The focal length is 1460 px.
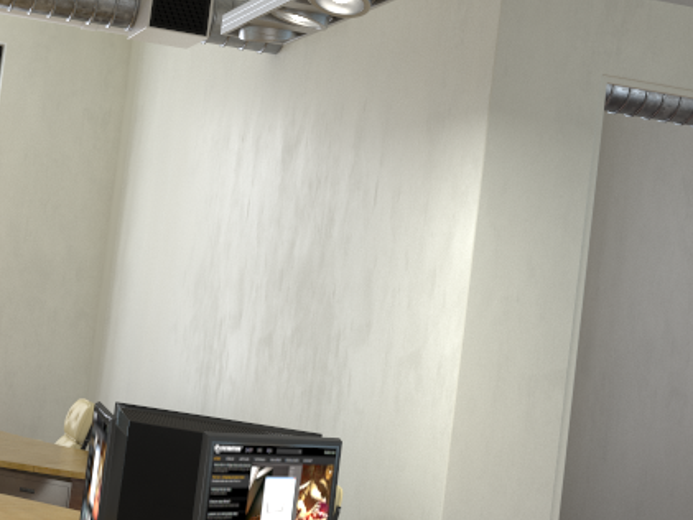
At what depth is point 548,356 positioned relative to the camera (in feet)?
23.1

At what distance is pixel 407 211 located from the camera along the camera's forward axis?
756cm

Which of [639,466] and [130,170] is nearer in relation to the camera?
[130,170]

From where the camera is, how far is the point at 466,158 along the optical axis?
7058 millimetres

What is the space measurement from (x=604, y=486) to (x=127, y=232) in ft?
16.4

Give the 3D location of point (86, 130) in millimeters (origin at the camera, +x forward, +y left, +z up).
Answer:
(13177, 2355, 1185)

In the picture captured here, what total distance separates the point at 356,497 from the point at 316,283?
1.40m

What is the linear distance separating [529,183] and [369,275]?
1194mm

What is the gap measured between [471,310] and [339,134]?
1964 mm

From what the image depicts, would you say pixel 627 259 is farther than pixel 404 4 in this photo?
Yes

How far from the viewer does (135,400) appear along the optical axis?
11638 millimetres

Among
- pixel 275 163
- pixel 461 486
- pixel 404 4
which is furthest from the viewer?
pixel 275 163

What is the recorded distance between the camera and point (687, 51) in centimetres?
733

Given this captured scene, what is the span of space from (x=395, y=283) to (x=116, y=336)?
5.40 meters

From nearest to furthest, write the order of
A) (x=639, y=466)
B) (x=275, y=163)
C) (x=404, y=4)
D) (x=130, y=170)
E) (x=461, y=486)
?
1. (x=461, y=486)
2. (x=404, y=4)
3. (x=275, y=163)
4. (x=130, y=170)
5. (x=639, y=466)

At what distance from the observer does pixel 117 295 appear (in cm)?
1261

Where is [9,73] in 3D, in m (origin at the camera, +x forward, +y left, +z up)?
(12.90, 3.02, 1.70)

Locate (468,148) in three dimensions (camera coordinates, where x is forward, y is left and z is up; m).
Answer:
(7.05, -0.54, 0.52)

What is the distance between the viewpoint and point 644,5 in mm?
7245

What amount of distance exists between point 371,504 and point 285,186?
2.44 meters

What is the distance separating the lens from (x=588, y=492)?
46.9 ft

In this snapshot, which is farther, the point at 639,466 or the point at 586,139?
the point at 639,466

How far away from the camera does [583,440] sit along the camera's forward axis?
14493 mm
